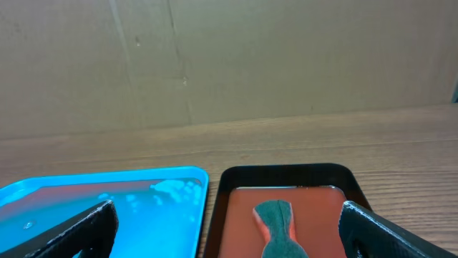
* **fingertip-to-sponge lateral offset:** right by 58 mm
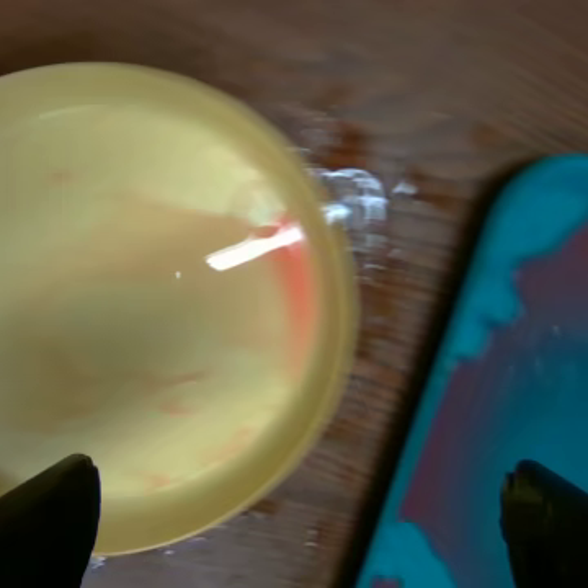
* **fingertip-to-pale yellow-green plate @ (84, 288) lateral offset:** left by 87 mm
